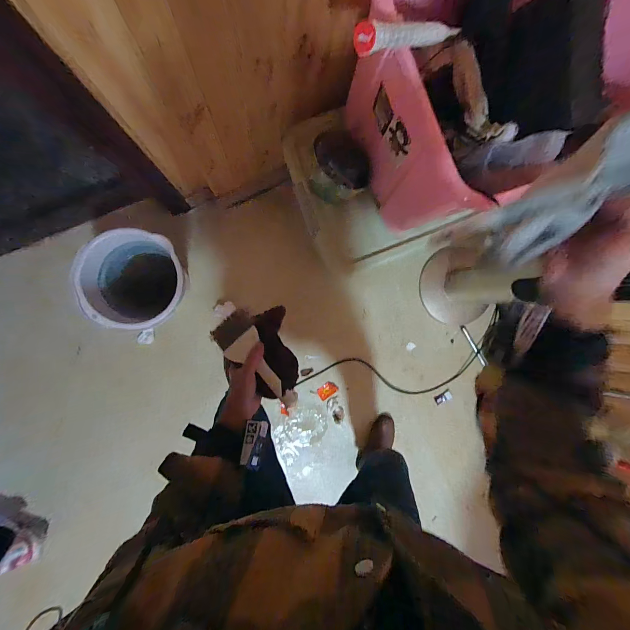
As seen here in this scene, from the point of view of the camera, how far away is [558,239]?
26.6cm

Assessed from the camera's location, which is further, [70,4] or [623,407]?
[623,407]

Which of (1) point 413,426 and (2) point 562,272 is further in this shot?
(1) point 413,426

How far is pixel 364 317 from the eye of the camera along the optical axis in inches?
47.05

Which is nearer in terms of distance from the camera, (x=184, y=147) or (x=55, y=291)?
(x=184, y=147)

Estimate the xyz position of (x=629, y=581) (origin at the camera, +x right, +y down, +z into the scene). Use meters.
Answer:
(0.177, 0.150, 0.165)

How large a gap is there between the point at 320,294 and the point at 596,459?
92.1 cm

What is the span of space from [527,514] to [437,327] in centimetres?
99.9

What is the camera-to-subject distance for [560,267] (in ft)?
0.917

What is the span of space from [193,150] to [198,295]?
602 millimetres

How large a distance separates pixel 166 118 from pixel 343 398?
3.365ft

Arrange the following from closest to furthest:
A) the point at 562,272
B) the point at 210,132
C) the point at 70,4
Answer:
the point at 562,272 → the point at 70,4 → the point at 210,132

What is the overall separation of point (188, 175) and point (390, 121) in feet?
1.918

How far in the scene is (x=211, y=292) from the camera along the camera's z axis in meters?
1.236

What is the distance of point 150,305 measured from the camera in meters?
1.072

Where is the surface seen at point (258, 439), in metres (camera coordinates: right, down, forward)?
(-0.085, 0.190, 0.446)

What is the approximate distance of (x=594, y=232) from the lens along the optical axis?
25.1cm

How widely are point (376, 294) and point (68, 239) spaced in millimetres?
1136

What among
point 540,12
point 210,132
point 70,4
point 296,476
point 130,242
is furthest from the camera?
point 296,476

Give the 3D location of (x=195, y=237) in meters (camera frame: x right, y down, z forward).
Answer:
(-0.466, -0.303, 1.139)

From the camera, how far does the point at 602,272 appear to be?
10.28 inches

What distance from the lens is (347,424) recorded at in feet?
3.874

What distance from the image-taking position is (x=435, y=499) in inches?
44.60
